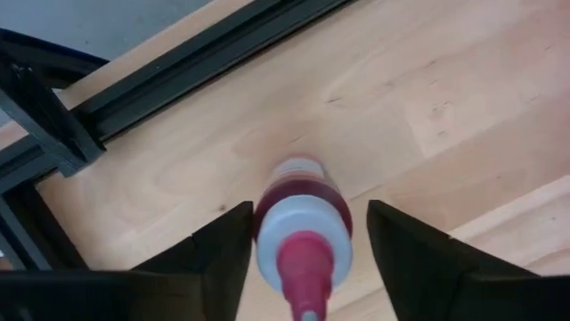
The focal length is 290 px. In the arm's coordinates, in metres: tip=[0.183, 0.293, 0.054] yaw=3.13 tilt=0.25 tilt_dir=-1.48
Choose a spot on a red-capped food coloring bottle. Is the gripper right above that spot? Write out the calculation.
Red-capped food coloring bottle: pixel (301, 234)
Spot straight below the gripper: (314, 213)
Offset right in the image ≈ -0.005 m
Offset up in the image ≈ 0.004 m
Image right, in the arm's axes = (cos(yaw), sin(yaw)) = (cos(3.13), sin(3.13)) = (-1.000, 0.012)
Image up, in the arm's axes = (-sin(yaw), cos(yaw)) = (-0.012, -1.000)
Move = offset right · image right + offset up · image up = -0.005 · (-1.000, 0.012) + 0.004 · (-0.012, -1.000) = (0.005, -0.004) m
New position = tip + move = (0.183, 0.293) + (0.005, -0.004) = (0.188, 0.289) m
Length of the move = √(0.005² + (-0.004)²) = 0.006 m
Lined up (within 0.02 m)? 0.006 < 0.02, so yes
